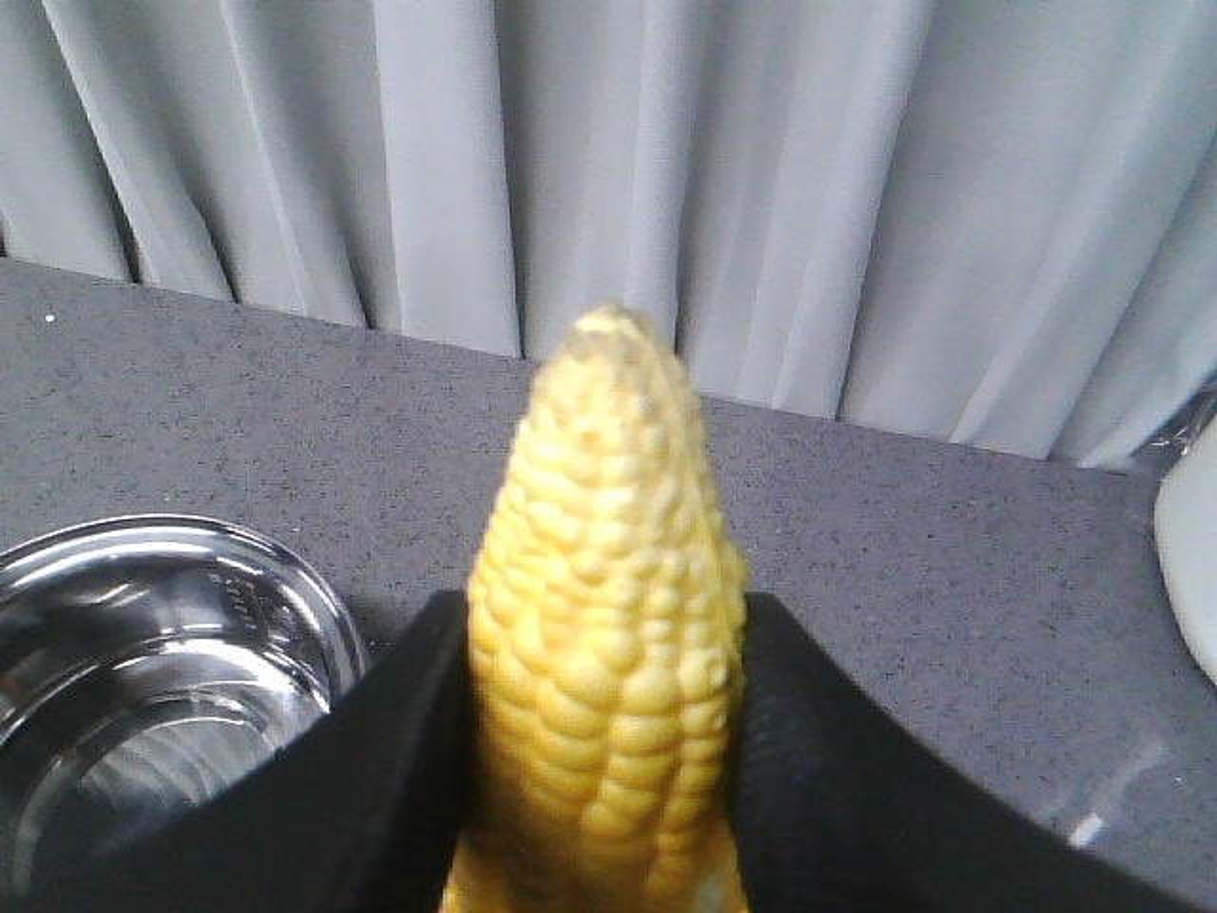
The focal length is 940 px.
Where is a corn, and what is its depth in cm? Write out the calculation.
Location: (605, 584)
Endpoints: (472, 609), (742, 610)
Span in the image = sqrt((742 - 472)^2 + (610 - 609)^2) = 270 px
Physical span ≈ 3.1 cm
Depth = focal length * physical span / span in the image = 940 * 3.1 / 270 = 10.8 cm
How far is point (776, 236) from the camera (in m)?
0.613
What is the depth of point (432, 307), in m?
0.725
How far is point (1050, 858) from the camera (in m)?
0.068
